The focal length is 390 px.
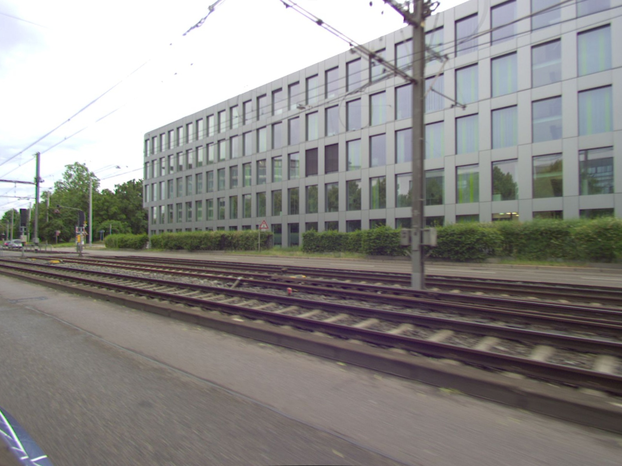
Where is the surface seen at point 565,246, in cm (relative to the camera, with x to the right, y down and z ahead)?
(1202, 63, 1819)

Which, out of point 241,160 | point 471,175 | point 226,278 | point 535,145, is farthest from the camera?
point 241,160

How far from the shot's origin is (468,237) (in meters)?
19.9

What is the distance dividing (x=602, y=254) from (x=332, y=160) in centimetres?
2350

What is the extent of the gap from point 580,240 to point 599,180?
851 centimetres

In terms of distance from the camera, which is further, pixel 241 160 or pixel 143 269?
pixel 241 160

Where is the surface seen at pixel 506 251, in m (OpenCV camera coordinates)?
(10.29, 0.95, 20.27)

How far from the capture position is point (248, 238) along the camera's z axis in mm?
34820

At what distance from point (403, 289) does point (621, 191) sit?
1938cm

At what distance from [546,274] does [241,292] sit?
11822 mm

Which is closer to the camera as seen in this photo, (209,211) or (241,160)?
(241,160)

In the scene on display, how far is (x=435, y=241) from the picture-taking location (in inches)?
423

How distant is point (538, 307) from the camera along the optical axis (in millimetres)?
7744

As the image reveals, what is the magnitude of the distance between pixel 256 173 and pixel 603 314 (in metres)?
38.9

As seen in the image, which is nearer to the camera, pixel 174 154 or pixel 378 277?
pixel 378 277

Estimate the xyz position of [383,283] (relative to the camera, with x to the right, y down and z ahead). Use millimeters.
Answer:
(2400, 1621, 12755)

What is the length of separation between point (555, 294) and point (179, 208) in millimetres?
52735

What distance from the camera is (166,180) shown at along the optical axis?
56.8m

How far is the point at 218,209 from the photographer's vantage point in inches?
1907

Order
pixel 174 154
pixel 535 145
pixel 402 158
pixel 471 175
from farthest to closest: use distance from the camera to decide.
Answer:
pixel 174 154 → pixel 402 158 → pixel 471 175 → pixel 535 145

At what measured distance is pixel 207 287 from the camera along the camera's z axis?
12.3 metres

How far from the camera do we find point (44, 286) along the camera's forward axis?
1258 cm

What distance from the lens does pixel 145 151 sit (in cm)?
6207
